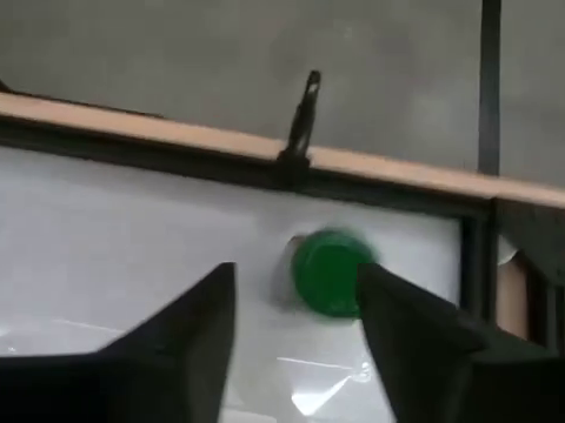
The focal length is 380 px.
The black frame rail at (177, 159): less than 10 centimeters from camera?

No

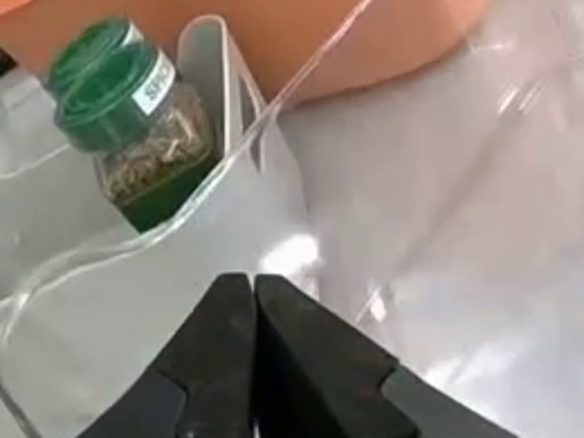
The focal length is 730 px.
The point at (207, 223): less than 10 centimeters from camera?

No

